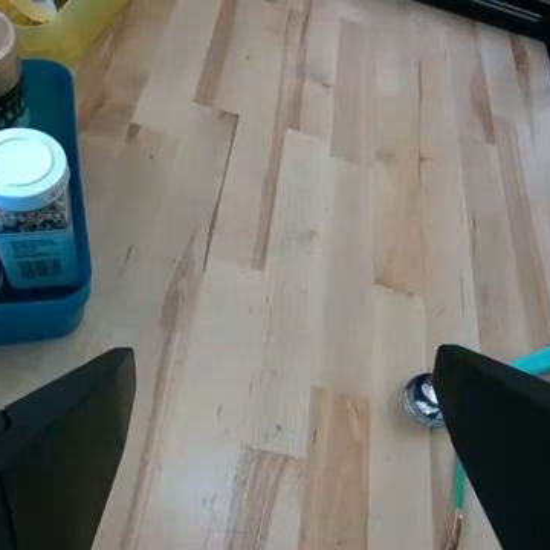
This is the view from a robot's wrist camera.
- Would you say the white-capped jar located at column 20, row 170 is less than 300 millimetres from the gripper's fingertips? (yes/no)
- yes
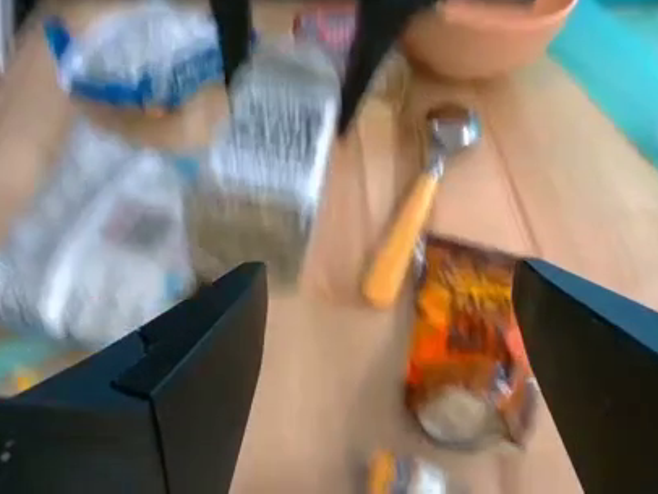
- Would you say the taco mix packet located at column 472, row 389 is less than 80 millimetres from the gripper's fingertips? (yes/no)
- no
